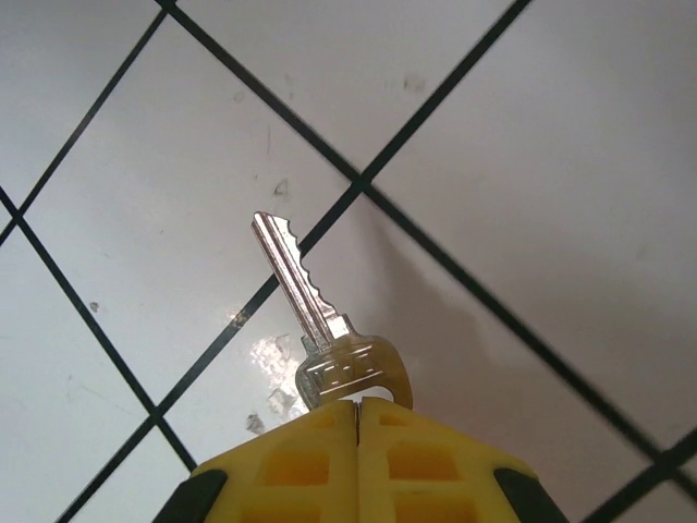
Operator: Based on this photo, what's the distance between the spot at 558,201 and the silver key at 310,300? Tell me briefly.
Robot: Looks like 6.6 cm.
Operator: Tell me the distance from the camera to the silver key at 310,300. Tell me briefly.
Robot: Estimated at 10.9 cm.
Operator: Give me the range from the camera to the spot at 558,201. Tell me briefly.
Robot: Close to 10.6 cm.
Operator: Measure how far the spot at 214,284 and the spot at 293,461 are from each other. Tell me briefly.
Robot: ~7.8 cm
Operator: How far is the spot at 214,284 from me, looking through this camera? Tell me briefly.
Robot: 13.6 cm, roughly.
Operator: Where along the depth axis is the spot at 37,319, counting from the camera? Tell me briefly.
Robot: About 16.0 cm from the camera.
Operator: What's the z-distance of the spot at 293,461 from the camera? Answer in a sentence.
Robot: Its depth is about 7.1 cm.
